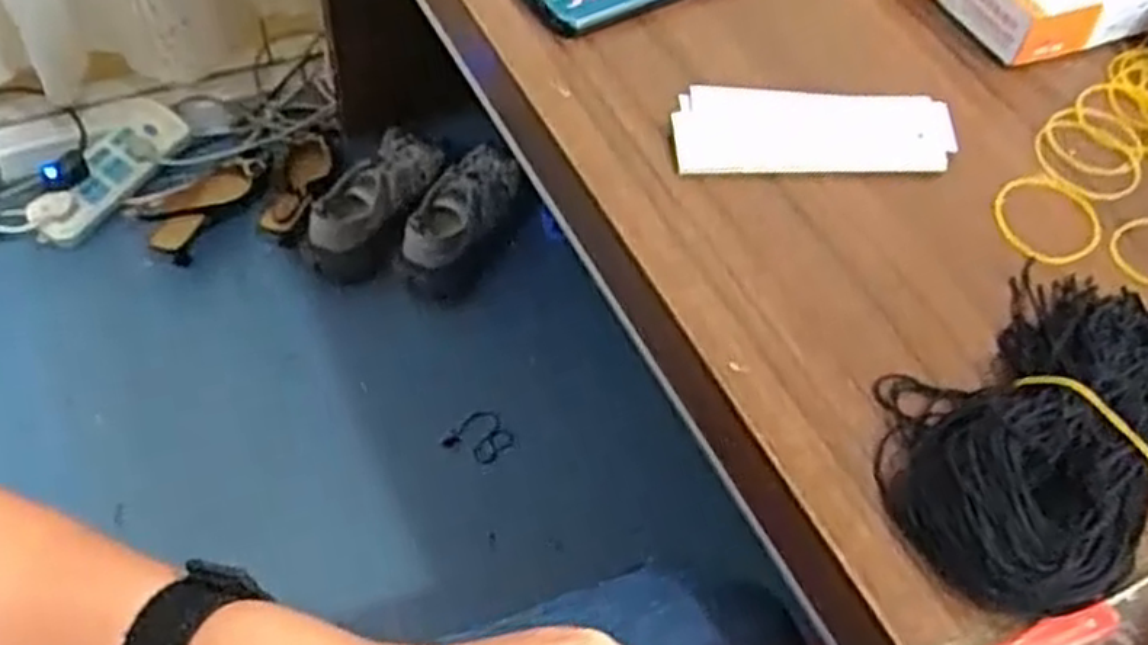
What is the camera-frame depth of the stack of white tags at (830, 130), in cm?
47.9
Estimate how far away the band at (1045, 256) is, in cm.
46.1
